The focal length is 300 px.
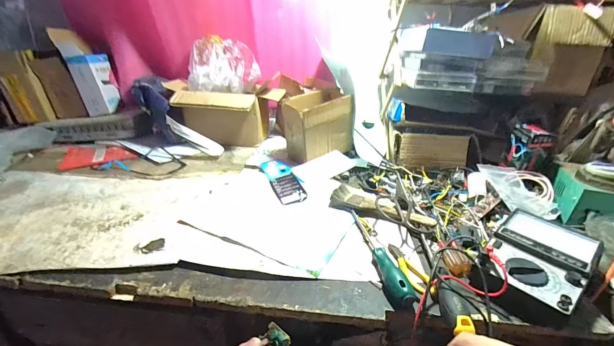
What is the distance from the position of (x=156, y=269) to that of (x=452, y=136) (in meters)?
0.602

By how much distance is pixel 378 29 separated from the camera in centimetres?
84.9

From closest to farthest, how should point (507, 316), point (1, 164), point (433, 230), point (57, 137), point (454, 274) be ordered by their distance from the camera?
point (507, 316)
point (454, 274)
point (433, 230)
point (1, 164)
point (57, 137)

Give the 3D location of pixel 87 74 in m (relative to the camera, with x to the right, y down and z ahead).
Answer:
(-0.602, -0.270, 0.812)

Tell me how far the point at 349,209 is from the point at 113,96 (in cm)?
77.5

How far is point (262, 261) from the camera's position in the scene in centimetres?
43.9

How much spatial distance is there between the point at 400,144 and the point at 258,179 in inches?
12.77

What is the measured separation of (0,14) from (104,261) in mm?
856

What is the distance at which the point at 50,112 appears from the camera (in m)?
0.892

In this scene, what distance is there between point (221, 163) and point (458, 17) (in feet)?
2.433

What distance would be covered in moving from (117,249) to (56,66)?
0.775 metres

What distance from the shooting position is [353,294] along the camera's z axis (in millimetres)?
395

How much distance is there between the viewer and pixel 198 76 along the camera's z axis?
779mm

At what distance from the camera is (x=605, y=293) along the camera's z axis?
0.399 metres

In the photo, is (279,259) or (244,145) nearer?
(279,259)

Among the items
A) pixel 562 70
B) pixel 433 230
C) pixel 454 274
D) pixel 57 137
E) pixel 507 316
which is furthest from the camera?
pixel 57 137

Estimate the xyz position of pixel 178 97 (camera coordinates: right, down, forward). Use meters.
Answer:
(-0.333, -0.194, 0.767)

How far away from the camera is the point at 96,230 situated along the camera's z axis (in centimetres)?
51.0

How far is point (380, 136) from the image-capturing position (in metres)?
0.901

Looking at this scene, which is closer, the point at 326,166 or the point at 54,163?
the point at 326,166

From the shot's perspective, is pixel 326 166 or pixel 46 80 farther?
pixel 46 80

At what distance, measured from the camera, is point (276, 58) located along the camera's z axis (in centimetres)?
89.5

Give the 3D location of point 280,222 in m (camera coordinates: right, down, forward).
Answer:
(-0.047, 0.088, 0.524)
